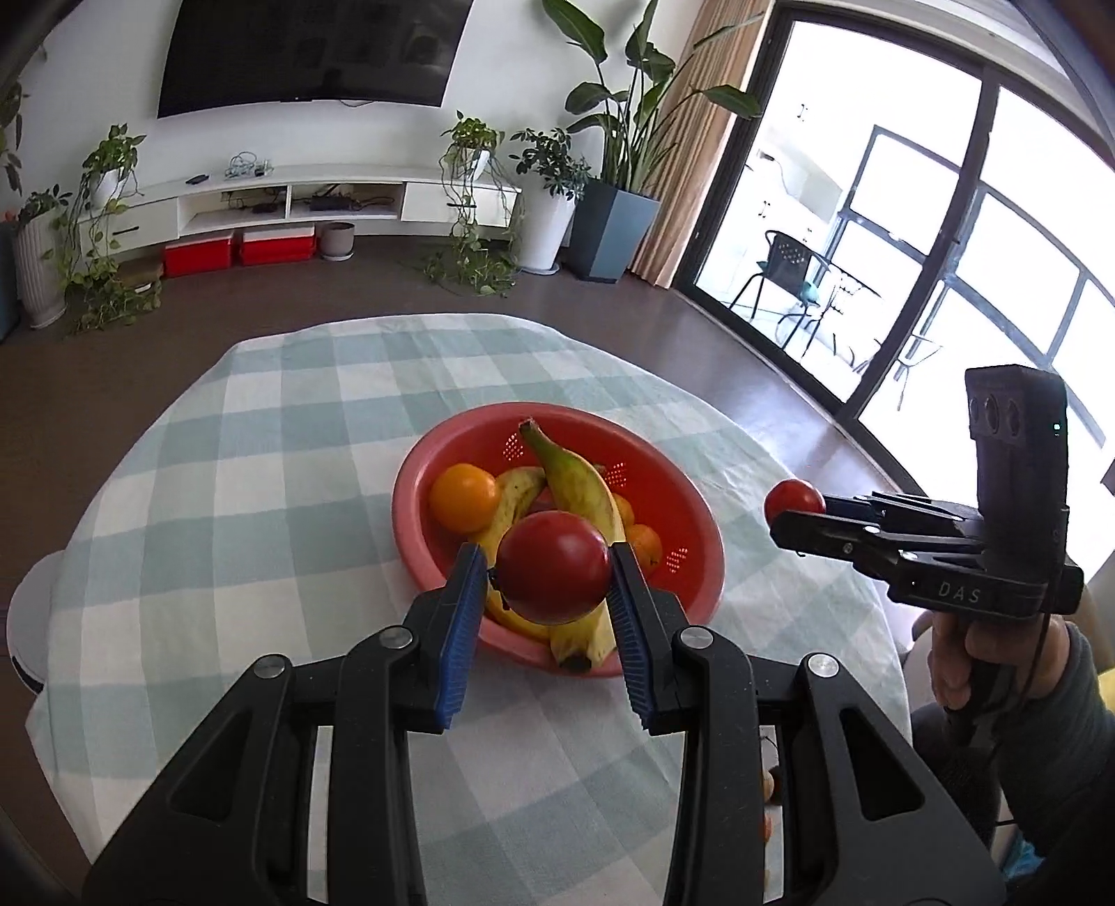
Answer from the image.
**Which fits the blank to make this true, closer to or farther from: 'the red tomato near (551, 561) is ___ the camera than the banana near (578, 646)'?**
Closer to

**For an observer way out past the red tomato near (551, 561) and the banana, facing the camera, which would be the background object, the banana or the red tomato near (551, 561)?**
The red tomato

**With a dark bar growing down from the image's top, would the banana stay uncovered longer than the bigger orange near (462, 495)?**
Yes

